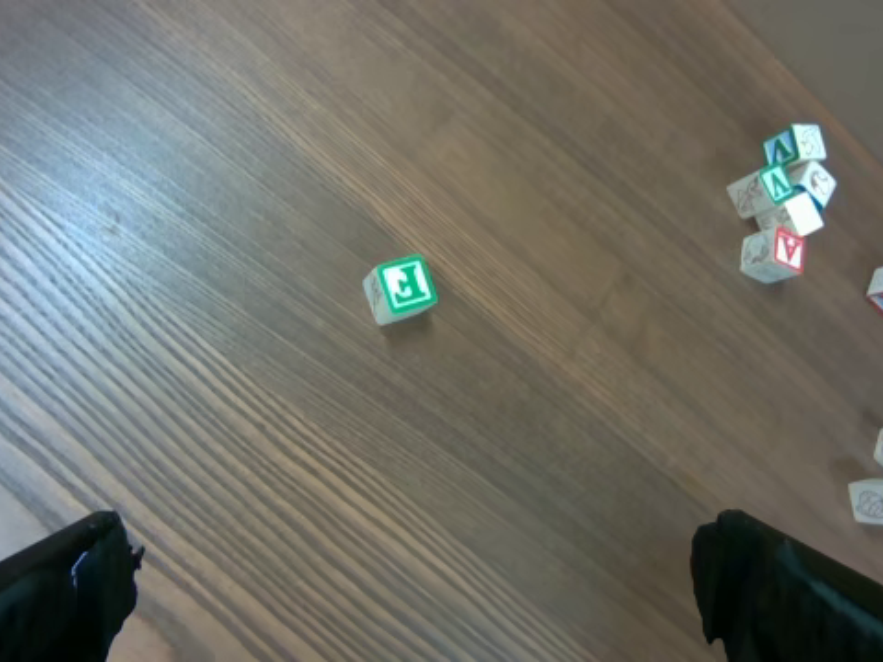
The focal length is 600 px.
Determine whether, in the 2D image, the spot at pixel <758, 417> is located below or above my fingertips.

Above

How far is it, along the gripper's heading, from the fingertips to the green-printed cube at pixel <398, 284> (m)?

0.239 m

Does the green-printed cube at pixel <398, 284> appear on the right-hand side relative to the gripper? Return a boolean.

False

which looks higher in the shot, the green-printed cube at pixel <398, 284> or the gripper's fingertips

The green-printed cube at pixel <398, 284>

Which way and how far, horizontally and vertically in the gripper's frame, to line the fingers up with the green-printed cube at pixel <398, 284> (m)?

Left by 0.013 m, down by 0.050 m

